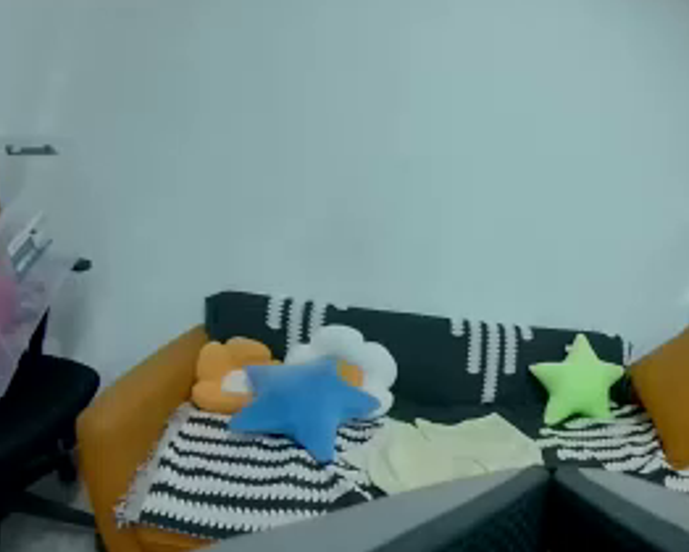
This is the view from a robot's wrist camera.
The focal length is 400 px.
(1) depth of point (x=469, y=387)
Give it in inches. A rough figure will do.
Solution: about 49 in
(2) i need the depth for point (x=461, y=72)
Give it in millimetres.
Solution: about 1213 mm
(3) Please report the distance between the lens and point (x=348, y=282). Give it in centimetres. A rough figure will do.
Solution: about 134 cm
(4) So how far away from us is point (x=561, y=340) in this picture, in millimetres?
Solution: about 1265 mm
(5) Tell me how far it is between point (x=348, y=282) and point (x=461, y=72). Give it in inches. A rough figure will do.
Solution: about 31 in
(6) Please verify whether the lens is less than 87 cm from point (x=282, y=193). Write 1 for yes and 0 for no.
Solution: 0
